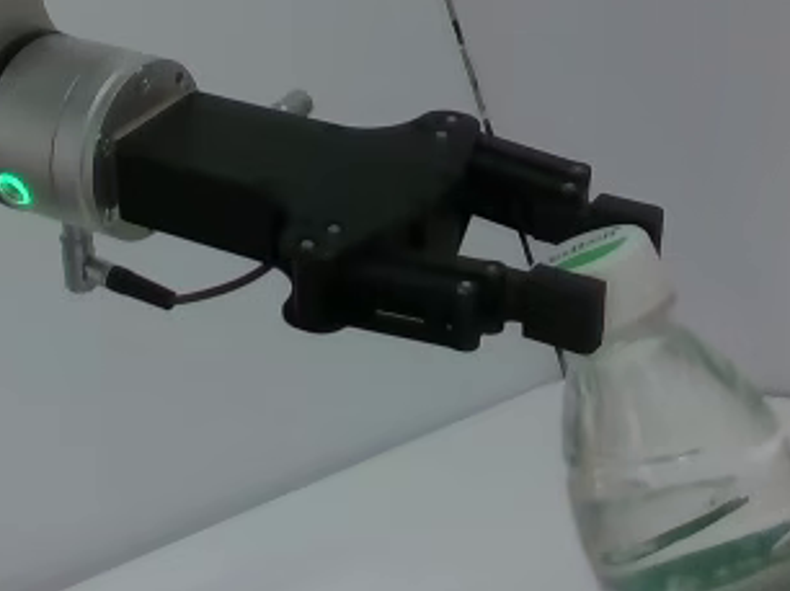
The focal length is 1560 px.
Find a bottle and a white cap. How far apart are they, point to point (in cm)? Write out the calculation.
Bottle: pixel (708, 540), depth ≈ 40.3 cm
White cap: pixel (615, 256), depth ≈ 40.8 cm
Difference in the image plane ≈ 7.6 cm
Depth difference = 40.8 − 40.3 = 0.5 cm
Distance = √(difference in the image plane² + depth difference²) = √(7.6² + 0.5²) = 7.6 cm
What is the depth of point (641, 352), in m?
0.411
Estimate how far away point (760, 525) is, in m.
0.400
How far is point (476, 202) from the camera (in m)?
0.439
